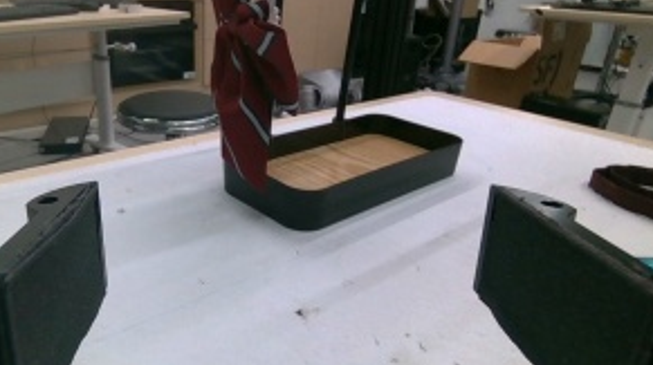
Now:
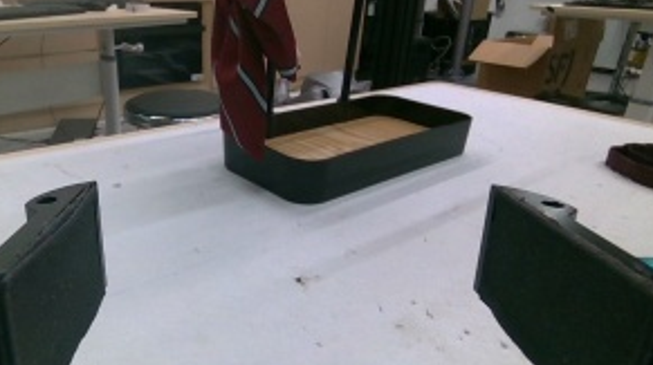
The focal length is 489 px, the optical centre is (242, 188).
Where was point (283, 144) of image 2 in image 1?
[281, 166]
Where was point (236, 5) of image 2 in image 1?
[238, 41]
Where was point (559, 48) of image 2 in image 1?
[547, 49]
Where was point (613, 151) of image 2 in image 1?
[596, 173]
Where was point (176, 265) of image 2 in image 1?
[182, 298]
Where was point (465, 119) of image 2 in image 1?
[457, 142]
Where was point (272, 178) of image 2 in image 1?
[272, 204]
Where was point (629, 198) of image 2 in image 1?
[610, 222]
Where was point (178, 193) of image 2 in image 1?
[181, 220]
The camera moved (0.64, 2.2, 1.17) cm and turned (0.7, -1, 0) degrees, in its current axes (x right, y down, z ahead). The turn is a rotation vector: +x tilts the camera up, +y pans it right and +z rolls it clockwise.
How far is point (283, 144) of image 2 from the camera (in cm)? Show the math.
Match in image 1: (281, 166)
Lens distortion: small
Corrected for the turn = (281, 166) rotated by (-0.7, 1, 0) degrees = (290, 172)
Disparity in y = 172 - 144 = 28 px
Pixels from centre = 172 - 188 = -16 px
Depth = (focal length * move down - pixels from centre * move ahead) / disparity = (489 * 2.2 - (-16) * 1.17) / 28 = (1075.8 - (-18.72)) / 28 = 1094.52 / 28 = 39.1 cm
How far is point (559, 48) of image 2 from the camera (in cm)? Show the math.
Match in image 1: (547, 49)
Lens distortion: small
Corrected for the turn = (547, 49) rotated by (-0.7, 1, 0) degrees = (558, 54)
Disparity in y = 54 - 48 = 6 px, too small to triangulate
Depth by eye ~ 205.4 cm
